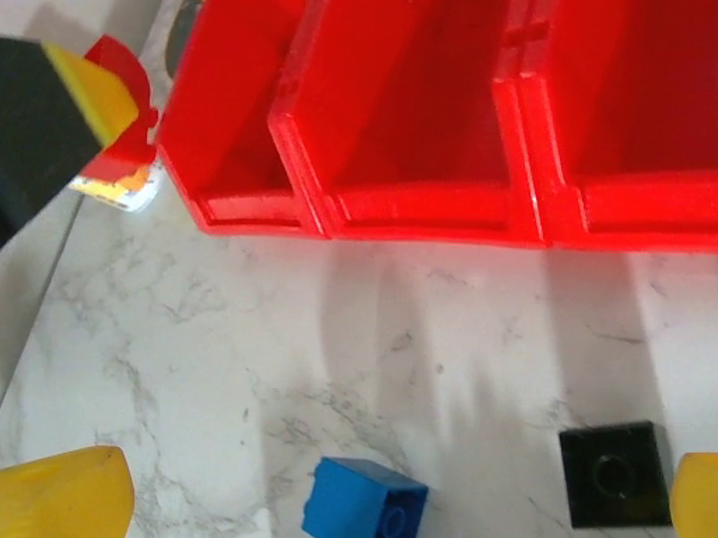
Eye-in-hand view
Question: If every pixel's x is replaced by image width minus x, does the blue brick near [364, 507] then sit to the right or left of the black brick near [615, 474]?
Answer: right

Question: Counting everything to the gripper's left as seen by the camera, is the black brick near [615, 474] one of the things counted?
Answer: no

